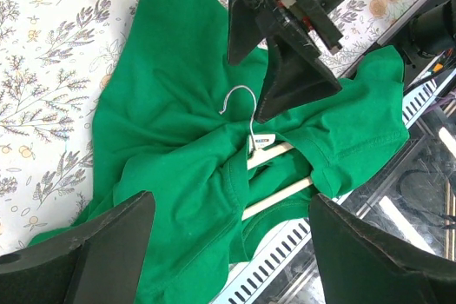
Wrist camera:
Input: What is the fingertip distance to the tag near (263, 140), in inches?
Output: It's 10.1 inches.
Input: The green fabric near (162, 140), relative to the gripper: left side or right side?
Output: Left, I think.
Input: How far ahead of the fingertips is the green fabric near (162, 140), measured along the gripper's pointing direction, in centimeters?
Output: Around 18.2 centimeters forward.
